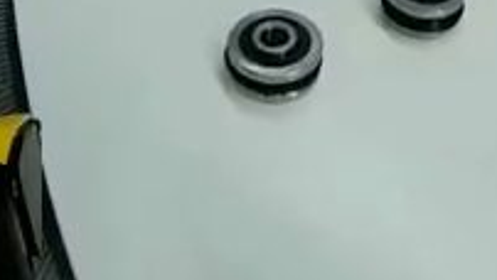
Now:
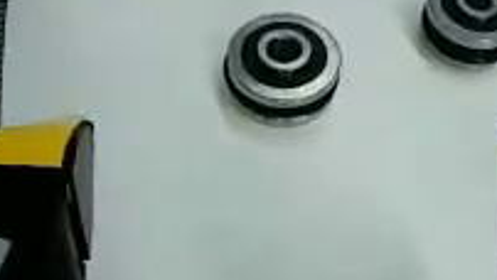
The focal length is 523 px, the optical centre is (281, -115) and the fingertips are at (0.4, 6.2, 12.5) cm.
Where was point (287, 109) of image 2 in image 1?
[282, 85]
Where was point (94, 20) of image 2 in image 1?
[97, 35]
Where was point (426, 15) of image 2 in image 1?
out of view
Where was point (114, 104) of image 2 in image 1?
[130, 100]
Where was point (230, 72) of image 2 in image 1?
[230, 59]
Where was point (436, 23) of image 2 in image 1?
[394, 1]
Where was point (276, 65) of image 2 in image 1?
[270, 50]
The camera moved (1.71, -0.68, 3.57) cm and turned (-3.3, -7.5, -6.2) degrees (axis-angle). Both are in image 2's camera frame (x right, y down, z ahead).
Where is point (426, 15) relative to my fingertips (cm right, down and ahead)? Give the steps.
Same point in image 1: out of view, so can't triangulate
Estimated depth ≈ 20.6 cm
Right of the camera ≈ 6.0 cm
Down from the camera ≈ 5.4 cm
From the fingertips = (right, down, depth) - fingertips = (6.0, 5.4, 20.6) - (0.4, 6.2, 12.5) = (5.6, -0.8, 8.1) cm
Would the fingertips close on that exact spot? no
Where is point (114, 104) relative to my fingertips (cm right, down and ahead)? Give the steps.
Same point in image 1: (130, 100)
Lens distortion: noticeable, but triangulation still works here
Without the rotation = (130, 100) rotated by (3.3, 7.5, 6.2) degrees = (185, 47)
Shift in x = 185 - 114 = 71 px
Pixels from centre = 185 - 281 = -96 px
Depth = (focal length · move right - pixels from centre · move ahead) / shift = (523 · 1.71 - (-96) · 3.57) / 71 = (894.33 - (-342.72)) / 71 = 1237.05 / 71 = 17.4 cm
Right of the camera ≈ -6.2 cm
Down from the camera ≈ 8.1 cm
From the fingertips = (right, down, depth) - fingertips = (-6.2, 8.1, 17.4) - (0.4, 6.2, 12.5) = (-6.6, 1.9, 4.9) cm
Would the fingertips close on that exact spot? no
